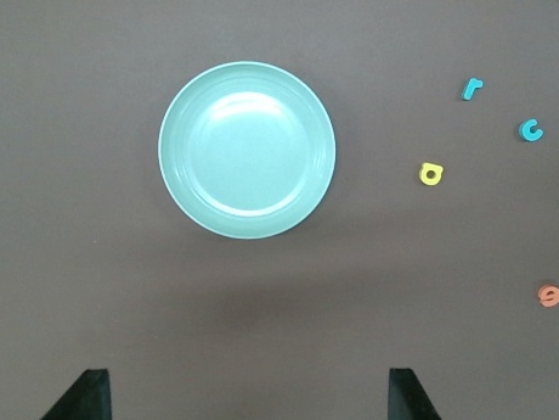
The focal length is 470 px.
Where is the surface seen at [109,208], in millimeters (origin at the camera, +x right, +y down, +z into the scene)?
(-201, -1, 558)

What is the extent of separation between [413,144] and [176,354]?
1.271 ft

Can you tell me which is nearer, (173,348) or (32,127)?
(32,127)

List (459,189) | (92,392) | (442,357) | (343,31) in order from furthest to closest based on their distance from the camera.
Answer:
(442,357), (459,189), (343,31), (92,392)

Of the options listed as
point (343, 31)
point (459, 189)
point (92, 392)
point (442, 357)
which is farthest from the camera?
point (442, 357)

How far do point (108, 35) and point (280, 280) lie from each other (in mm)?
345

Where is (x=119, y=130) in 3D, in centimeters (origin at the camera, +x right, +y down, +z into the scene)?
(-18.5, -9.1, 54.3)

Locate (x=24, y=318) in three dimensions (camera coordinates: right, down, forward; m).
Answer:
(-0.313, 0.133, 0.579)

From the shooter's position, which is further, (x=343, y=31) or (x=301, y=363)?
(x=301, y=363)

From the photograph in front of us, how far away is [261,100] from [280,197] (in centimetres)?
11.4

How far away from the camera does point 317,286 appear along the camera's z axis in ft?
1.90

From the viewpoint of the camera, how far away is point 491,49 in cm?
53.6

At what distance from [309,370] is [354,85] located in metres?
0.35

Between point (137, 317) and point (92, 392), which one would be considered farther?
point (137, 317)

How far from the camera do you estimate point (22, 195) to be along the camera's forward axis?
553 mm

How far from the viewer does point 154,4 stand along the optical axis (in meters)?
0.52

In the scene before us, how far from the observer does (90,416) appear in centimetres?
13.6

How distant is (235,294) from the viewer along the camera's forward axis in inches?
22.81

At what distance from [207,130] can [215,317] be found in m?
0.23

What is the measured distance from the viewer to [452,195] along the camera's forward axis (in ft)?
1.85

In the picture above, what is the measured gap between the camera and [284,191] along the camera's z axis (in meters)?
0.55

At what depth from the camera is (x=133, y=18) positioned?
0.52 meters
